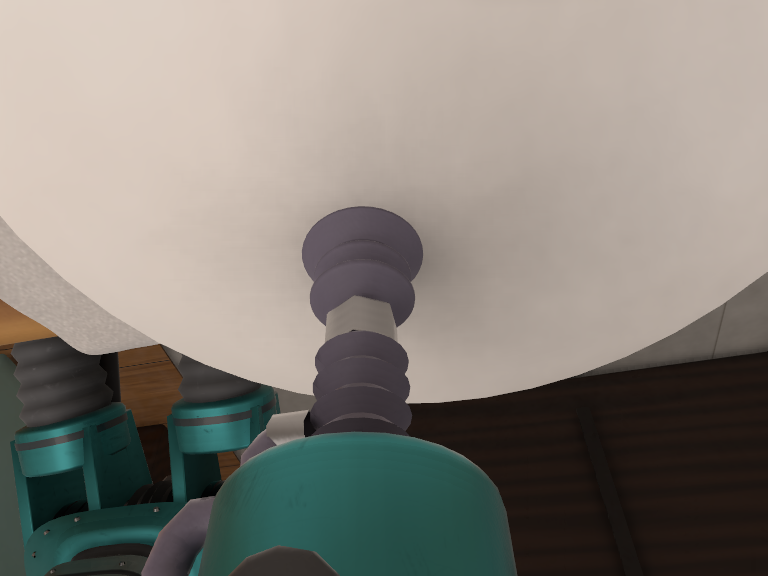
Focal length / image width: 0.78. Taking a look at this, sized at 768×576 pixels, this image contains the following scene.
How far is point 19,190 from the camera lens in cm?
11.4

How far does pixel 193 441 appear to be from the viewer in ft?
2.039

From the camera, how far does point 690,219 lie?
0.122m

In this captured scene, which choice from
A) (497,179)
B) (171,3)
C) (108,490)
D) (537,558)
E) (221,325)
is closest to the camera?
(171,3)

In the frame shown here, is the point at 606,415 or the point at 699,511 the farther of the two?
the point at 606,415

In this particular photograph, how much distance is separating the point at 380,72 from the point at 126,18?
4.0 cm

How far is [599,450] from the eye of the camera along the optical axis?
4.428 ft

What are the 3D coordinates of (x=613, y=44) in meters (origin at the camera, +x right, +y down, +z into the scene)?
(0.037, -0.039, 0.098)

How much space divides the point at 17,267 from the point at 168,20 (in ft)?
0.685

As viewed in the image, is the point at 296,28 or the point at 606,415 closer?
the point at 296,28

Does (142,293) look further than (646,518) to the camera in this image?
No

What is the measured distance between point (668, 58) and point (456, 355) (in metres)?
0.077

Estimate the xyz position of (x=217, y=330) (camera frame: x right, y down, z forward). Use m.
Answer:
(-0.038, 0.010, 0.138)

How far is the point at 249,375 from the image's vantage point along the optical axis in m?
0.155

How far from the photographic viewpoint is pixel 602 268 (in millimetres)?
129

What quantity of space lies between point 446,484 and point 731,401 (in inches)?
62.15

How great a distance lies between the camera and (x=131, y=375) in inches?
59.31

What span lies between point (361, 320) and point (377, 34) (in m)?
0.046

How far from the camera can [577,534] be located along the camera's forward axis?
49.69 inches

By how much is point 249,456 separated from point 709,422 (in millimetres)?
1525

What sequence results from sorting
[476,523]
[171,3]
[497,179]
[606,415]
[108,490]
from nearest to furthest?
[476,523]
[171,3]
[497,179]
[108,490]
[606,415]

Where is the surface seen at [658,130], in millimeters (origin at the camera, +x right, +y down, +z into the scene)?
(49, -28, 108)

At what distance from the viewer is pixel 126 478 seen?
691 mm
